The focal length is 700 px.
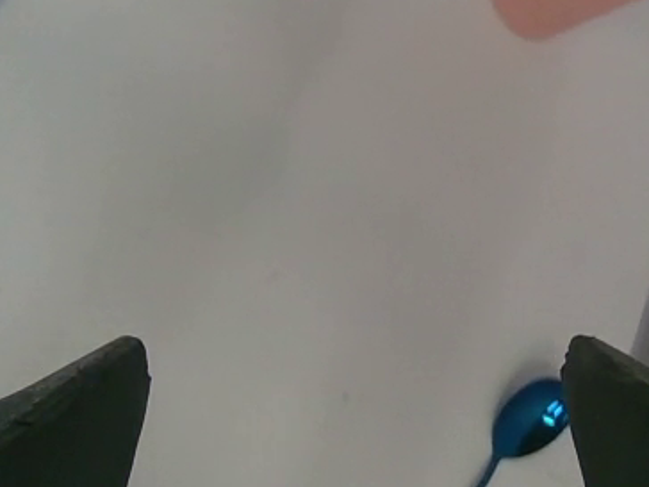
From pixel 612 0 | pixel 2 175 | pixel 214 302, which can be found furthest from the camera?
pixel 612 0

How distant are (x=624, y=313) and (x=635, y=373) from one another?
1.217 ft

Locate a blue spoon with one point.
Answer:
(521, 421)

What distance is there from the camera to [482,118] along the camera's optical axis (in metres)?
0.42

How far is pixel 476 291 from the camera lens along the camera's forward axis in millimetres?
400

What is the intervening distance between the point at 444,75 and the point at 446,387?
18.3cm

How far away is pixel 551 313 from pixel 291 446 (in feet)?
0.62

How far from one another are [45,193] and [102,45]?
0.246 feet

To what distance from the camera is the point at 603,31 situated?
1.594 feet

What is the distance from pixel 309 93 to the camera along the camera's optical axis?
1.220 ft

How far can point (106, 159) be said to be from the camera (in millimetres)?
320

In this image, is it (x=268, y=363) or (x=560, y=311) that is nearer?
(x=268, y=363)

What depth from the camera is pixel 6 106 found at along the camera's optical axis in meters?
0.31

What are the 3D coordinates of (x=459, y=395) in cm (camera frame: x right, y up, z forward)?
(7.5, -8.5, 38.3)

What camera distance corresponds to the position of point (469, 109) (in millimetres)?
419

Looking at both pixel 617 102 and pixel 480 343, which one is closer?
pixel 480 343

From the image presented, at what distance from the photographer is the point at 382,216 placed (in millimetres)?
379

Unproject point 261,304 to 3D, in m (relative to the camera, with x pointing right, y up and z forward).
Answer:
(-0.030, -0.030, 0.341)
